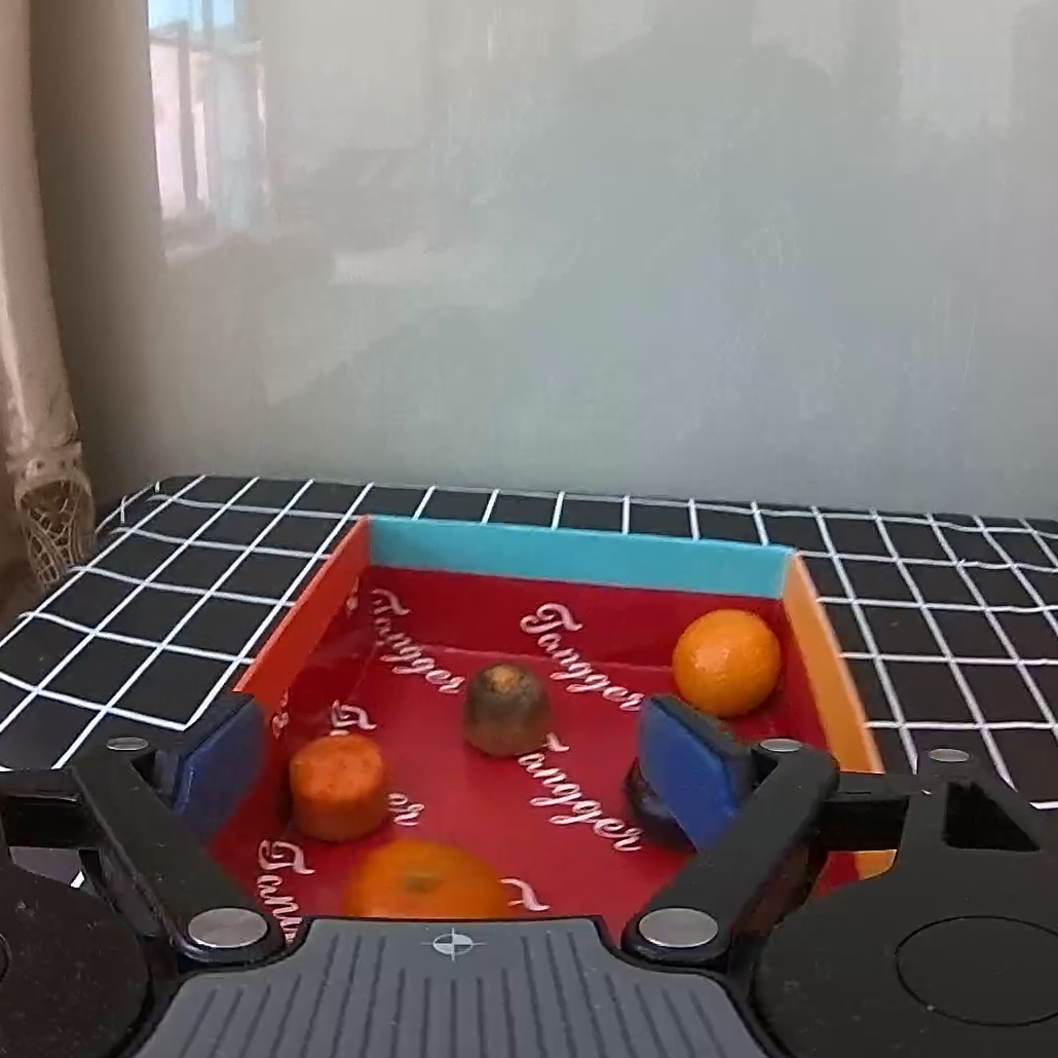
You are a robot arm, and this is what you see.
If this shot were printed on clear film and looked at from the back, would the dark brown round fruit at pixel (507, 709) appear on the left or right of the round orange at pixel (724, 663)? -> right
For someone standing in front of the camera and facing it, is the round orange at pixel (724, 663) to their left or right? -> left
